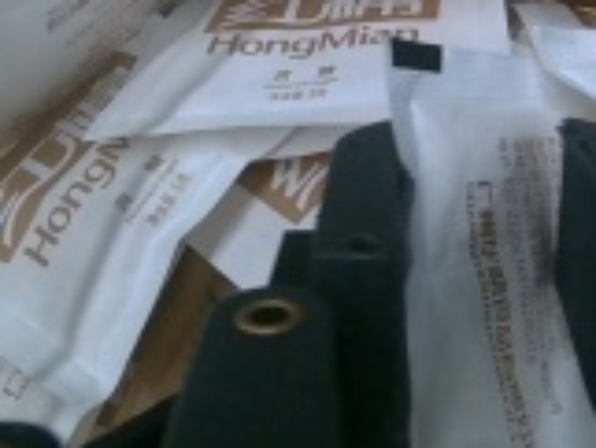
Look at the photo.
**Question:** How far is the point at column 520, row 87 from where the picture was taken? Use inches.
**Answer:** 4.0

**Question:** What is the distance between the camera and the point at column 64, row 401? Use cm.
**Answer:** 12.9

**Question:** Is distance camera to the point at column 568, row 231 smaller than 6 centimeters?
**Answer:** No

